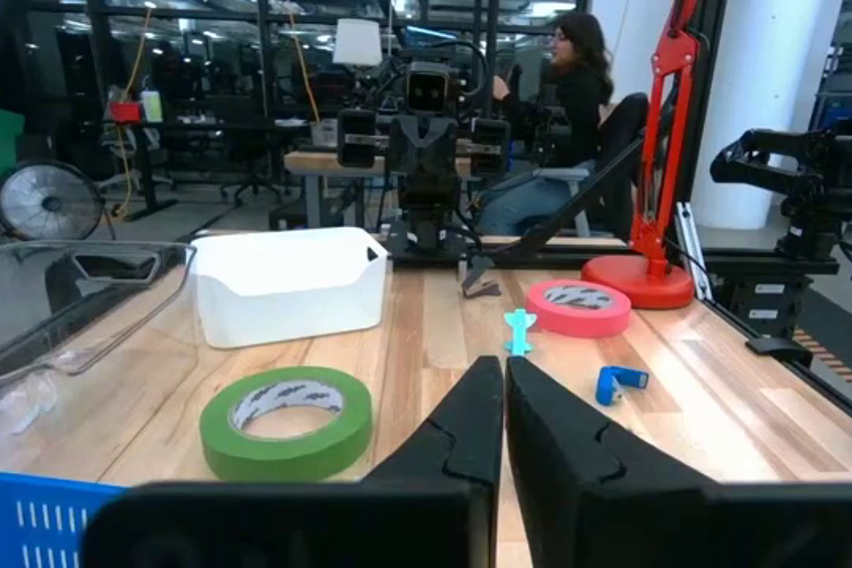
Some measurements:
(1) Gripper vs the blue basket at (x=18, y=513) in the camera picture: move up or move down to point straight at it?
Solution: down
(2) side-to-side offset of the green tape roll at (x=245, y=458) from fingertips
Measure in m.
Solution: left: 0.144 m
(3) Find the depth of the green tape roll at (x=245, y=458). Measure in m.
Solution: 0.320 m
